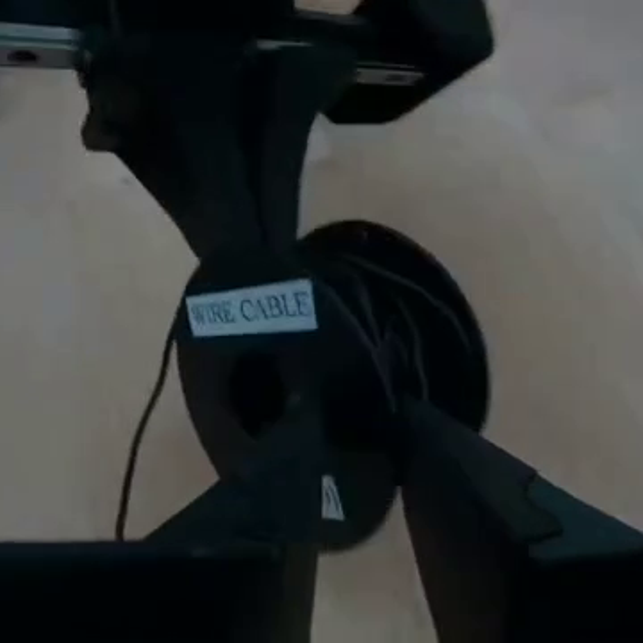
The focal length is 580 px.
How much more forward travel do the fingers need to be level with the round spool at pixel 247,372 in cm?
Around 2 centimeters to go.
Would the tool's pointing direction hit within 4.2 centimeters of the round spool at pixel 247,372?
yes
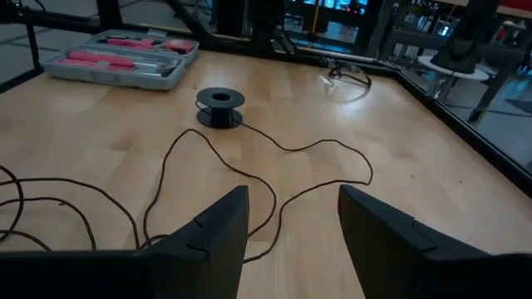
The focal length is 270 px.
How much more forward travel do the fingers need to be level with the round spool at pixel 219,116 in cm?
Around 27 centimeters to go.
